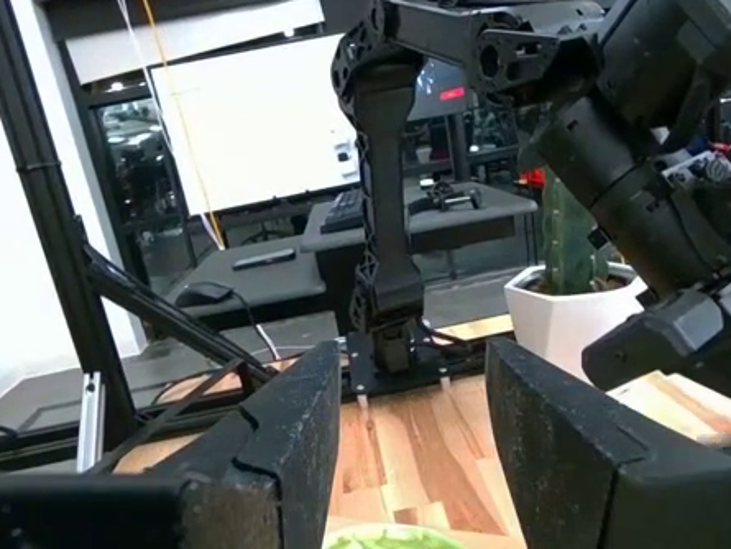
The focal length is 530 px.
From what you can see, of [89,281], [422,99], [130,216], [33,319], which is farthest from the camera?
[130,216]

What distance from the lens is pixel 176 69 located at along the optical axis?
3.356 metres

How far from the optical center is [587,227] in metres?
0.518

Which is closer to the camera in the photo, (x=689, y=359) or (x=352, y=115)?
(x=689, y=359)

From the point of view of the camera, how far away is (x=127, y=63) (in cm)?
341.1

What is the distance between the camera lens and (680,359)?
0.214 meters

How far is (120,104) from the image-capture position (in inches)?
135.74

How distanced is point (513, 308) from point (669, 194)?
0.319 metres

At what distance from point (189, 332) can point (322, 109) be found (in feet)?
9.695

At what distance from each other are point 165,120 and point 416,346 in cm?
318.7

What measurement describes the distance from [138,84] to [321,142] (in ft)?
4.104

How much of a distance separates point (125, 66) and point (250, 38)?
84.8cm

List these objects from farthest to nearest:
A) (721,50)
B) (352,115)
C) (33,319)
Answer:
(33,319) → (352,115) → (721,50)

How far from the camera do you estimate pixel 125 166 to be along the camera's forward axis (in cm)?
352.6

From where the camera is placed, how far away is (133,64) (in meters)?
3.410

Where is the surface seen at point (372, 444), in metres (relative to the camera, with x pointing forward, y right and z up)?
(0.585, 0.007, -0.187)

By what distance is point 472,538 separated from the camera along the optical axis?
0.369 metres

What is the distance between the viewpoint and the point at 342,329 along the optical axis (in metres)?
1.048

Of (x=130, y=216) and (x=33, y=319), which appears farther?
(x=130, y=216)

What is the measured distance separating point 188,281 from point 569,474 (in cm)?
125.6

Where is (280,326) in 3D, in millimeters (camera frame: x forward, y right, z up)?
(1052, -169, -102)

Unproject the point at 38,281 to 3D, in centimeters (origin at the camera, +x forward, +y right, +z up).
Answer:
(317.3, -197.2, -4.4)

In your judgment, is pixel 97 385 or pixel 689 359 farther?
pixel 97 385
